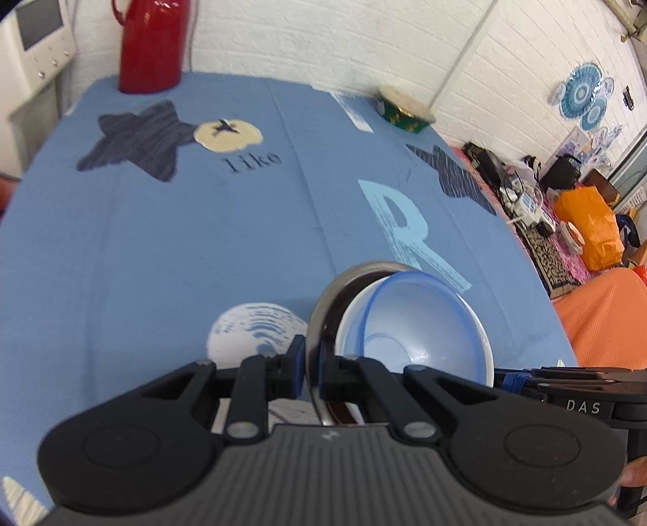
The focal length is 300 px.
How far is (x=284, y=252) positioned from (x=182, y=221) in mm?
120

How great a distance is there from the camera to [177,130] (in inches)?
14.97

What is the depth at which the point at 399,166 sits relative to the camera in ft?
1.763

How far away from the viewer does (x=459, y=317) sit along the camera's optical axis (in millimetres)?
188

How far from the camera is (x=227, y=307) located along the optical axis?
265 mm

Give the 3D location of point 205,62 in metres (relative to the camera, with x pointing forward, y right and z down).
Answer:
(0.514, -0.288, -0.462)

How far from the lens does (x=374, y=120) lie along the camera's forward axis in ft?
2.086

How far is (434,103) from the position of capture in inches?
30.77

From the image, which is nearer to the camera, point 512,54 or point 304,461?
point 304,461

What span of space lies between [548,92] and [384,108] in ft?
2.533

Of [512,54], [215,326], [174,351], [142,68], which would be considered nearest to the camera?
[174,351]

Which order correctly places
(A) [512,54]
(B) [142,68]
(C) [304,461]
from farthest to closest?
(A) [512,54] → (B) [142,68] → (C) [304,461]

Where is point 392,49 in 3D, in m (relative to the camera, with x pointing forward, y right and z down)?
(0.609, 0.149, -0.558)

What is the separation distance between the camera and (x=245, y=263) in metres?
0.299

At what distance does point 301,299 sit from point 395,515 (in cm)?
26.7

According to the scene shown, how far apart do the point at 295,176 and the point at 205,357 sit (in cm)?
27.4

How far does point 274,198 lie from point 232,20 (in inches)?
18.46

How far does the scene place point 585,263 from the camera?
0.957 metres

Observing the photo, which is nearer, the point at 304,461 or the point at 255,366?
the point at 304,461

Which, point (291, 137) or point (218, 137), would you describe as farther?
point (291, 137)

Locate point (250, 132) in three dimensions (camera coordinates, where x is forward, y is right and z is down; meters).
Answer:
(0.435, -0.134, -0.218)

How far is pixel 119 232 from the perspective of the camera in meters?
0.258

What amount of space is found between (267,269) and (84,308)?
19.3 cm
